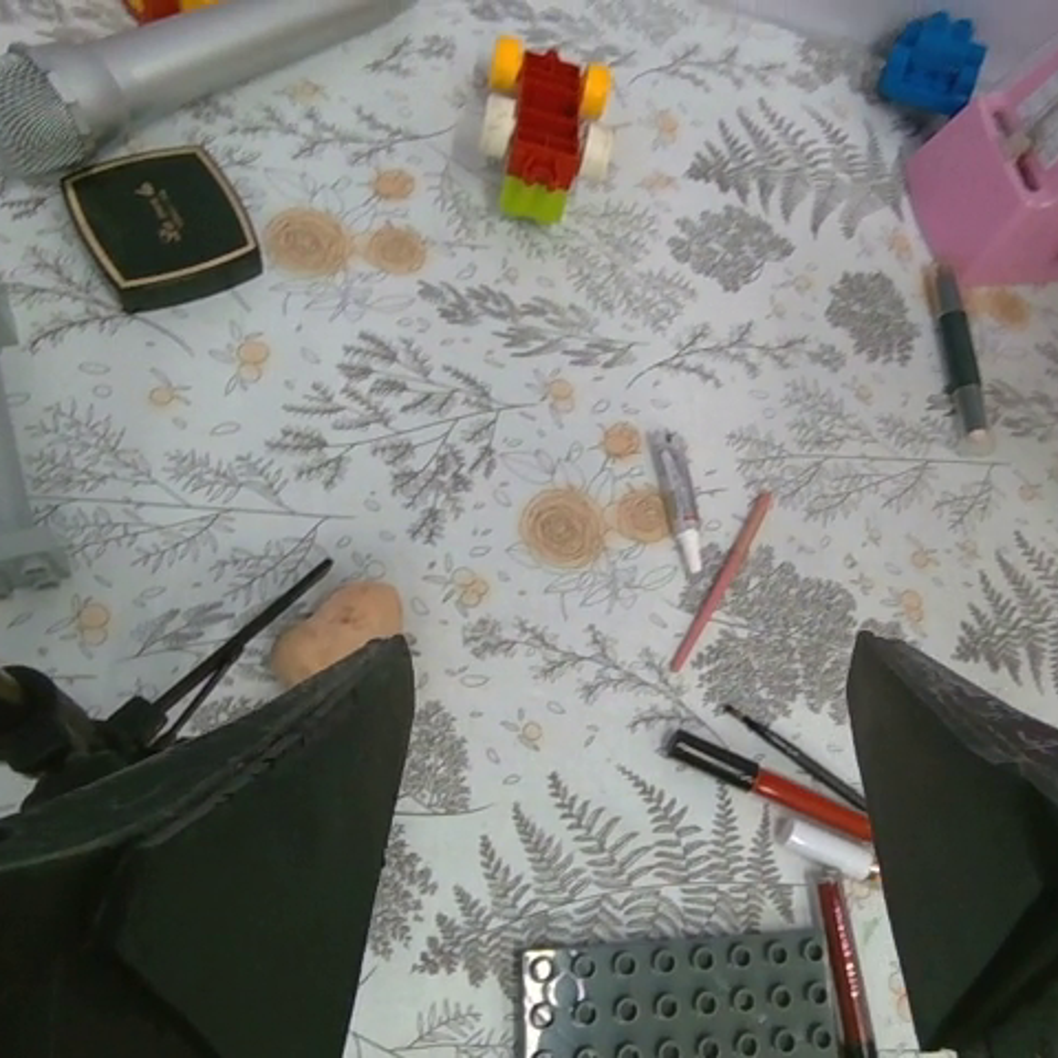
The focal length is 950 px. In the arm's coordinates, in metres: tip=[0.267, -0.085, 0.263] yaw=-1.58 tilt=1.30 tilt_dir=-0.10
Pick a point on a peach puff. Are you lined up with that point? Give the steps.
Peach puff: pixel (333, 624)
Where the gripper would land if it went straight down: (441, 831)
Error right in the image ≈ -0.050 m
Error up in the image ≈ 0.069 m
Image right, in the arm's axes = (cos(yaw), sin(yaw)) = (cos(-1.58), sin(-1.58)) = (-0.009, -1.000)
Image up, in the arm's axes = (-sin(yaw), cos(yaw)) = (1.000, -0.009)
Move = error right * image right + error up * image up = -0.050 * (-0.009, -1.000) + 0.069 * (1.000, -0.009) = (0.069, 0.049) m
Target = tip + move = (0.267, -0.085) + (0.069, 0.049) = (0.336, -0.036) m
Length of the move = sqrt(0.069^2 + 0.049^2) = 0.085 m
Lined up (within 0.02 m)? 0.085 >= 0.02, so no
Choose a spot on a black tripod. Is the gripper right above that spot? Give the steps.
Black tripod: pixel (40, 706)
Where the gripper would land if it went straight down: (441, 831)
Error right in the image ≈ -0.106 m
Error up in the image ≈ 0.006 m
Image right, in the arm's axes = (cos(yaw), sin(yaw)) = (cos(-1.58), sin(-1.58)) = (-0.009, -1.000)
Image up, in the arm's axes = (-sin(yaw), cos(yaw)) = (1.000, -0.009)
Move = error right * image right + error up * image up = -0.106 * (-0.009, -1.000) + 0.006 * (1.000, -0.009) = (0.007, 0.106) m
Target = tip + move = (0.267, -0.085) + (0.007, 0.106) = (0.274, 0.021) m
Length of the move = sqrt(0.007^2 + 0.106^2) = 0.106 m
Lined up (within 0.02 m)? 0.106 >= 0.02, so no
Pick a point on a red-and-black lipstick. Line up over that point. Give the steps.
Red-and-black lipstick: pixel (781, 781)
Where the gripper would land if it went straight down: (441, 831)
Error right in the image ≈ 0.141 m
Error up in the image ≈ 0.024 m
Image right, in the arm's axes = (cos(yaw), sin(yaw)) = (cos(-1.58), sin(-1.58)) = (-0.009, -1.000)
Image up, in the arm's axes = (-sin(yaw), cos(yaw)) = (1.000, -0.009)
Move = error right * image right + error up * image up = 0.141 * (-0.009, -1.000) + 0.024 * (1.000, -0.009) = (0.023, -0.141) m
Target = tip + move = (0.267, -0.085) + (0.023, -0.141) = (0.290, -0.226) m
Length of the move = sqrt(0.023^2 + (-0.141)^2) = 0.143 m
Already lined up (within 0.02 m)? 0.143 >= 0.02, so no
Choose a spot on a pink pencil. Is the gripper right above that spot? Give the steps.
Pink pencil: pixel (724, 578)
Where the gripper would land if it went straight down: (441, 831)
Error right in the image ≈ 0.121 m
Error up in the image ≈ 0.118 m
Image right, in the arm's axes = (cos(yaw), sin(yaw)) = (cos(-1.58), sin(-1.58)) = (-0.009, -1.000)
Image up, in the arm's axes = (-sin(yaw), cos(yaw)) = (1.000, -0.009)
Move = error right * image right + error up * image up = 0.121 * (-0.009, -1.000) + 0.118 * (1.000, -0.009) = (0.117, -0.122) m
Target = tip + move = (0.267, -0.085) + (0.117, -0.122) = (0.384, -0.207) m
Length of the move = sqrt(0.117^2 + (-0.122)^2) = 0.169 m
Lined up (within 0.02 m)? 0.169 >= 0.02, so no
